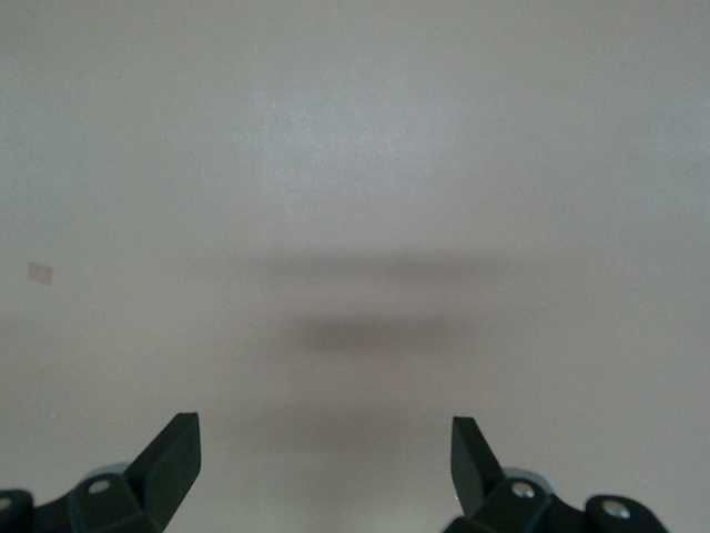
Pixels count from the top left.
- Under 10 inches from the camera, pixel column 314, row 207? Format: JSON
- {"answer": false}
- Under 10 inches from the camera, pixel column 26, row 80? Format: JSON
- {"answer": false}
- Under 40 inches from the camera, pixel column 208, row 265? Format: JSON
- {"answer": true}
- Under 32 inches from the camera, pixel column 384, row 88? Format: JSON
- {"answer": true}
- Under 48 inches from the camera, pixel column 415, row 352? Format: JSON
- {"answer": true}
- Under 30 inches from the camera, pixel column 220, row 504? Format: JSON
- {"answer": true}
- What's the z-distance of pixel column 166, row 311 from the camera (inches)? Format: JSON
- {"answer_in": 21.4}
